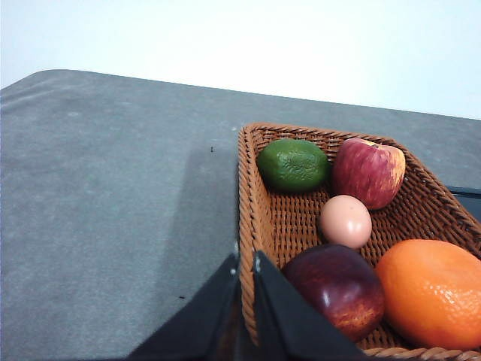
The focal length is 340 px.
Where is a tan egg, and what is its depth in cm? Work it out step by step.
Pixel: (346, 221)
Endpoints: (320, 214), (372, 227)
Size in the image = √((372 - 320)² + (227 - 214)²) = 54 px
Physical size ≈ 4.4 cm
Distance from the camera = focal length · physical size / size in the image = 340 · 4.4 / 54 = 27.7 cm
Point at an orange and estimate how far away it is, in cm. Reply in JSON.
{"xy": [435, 294], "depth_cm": 20.6}
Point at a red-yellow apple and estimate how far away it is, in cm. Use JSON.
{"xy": [368, 171], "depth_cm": 33.4}
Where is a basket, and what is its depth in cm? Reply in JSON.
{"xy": [255, 226], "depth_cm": 23.6}
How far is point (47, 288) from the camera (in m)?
0.242
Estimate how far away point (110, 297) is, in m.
0.244
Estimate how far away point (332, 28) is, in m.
0.643
